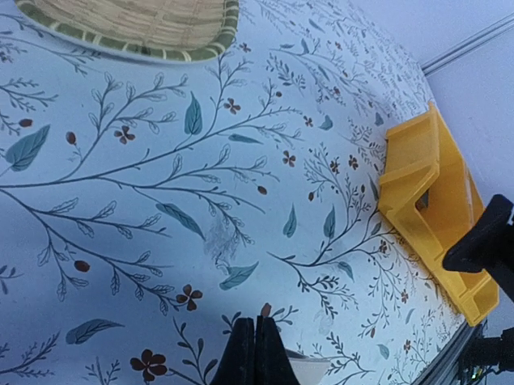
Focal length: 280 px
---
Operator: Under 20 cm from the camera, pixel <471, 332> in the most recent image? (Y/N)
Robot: N
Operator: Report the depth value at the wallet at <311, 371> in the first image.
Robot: Roughly 11.2 cm from the viewpoint.
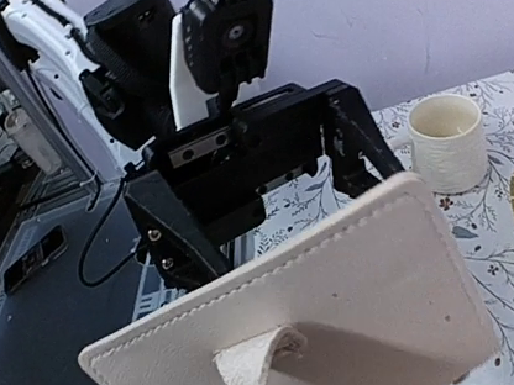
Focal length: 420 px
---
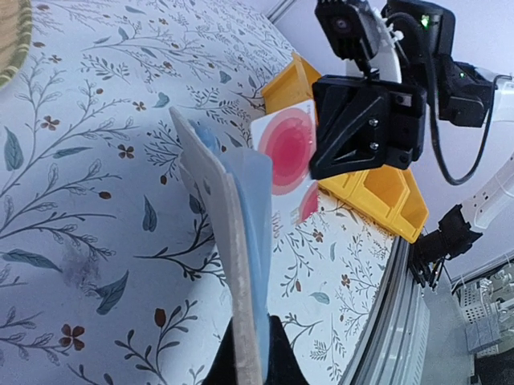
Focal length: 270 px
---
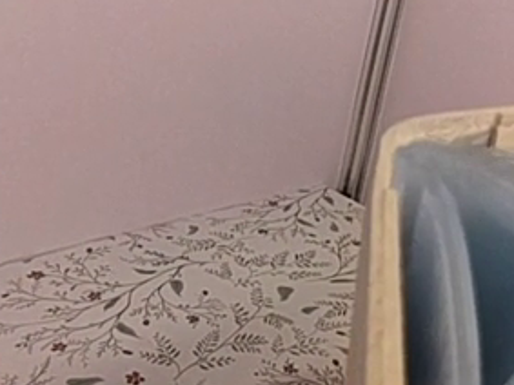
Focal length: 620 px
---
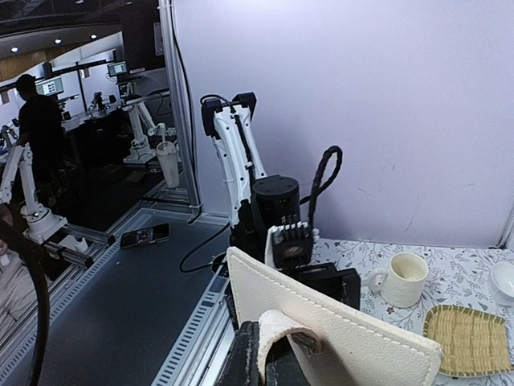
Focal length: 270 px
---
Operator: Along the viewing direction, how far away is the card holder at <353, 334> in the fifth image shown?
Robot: The camera is 7.6 cm from the card holder at <353, 334> in the fifth image shown.
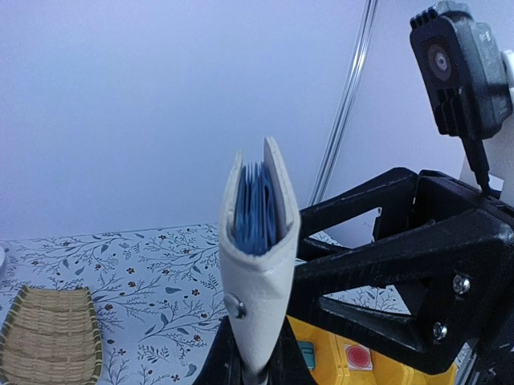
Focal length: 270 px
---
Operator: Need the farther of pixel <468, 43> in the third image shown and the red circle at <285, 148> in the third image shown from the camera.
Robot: It would be pixel <468, 43> in the third image shown.
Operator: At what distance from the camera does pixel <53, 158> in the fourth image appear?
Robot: Roughly 65.2 cm from the viewpoint.
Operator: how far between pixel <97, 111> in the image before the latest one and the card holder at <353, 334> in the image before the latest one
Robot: Looks like 383.2 cm.
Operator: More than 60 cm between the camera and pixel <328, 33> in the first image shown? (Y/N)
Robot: N
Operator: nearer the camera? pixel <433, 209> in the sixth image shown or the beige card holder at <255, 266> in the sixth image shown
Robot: The beige card holder at <255, 266> in the sixth image shown is closer.
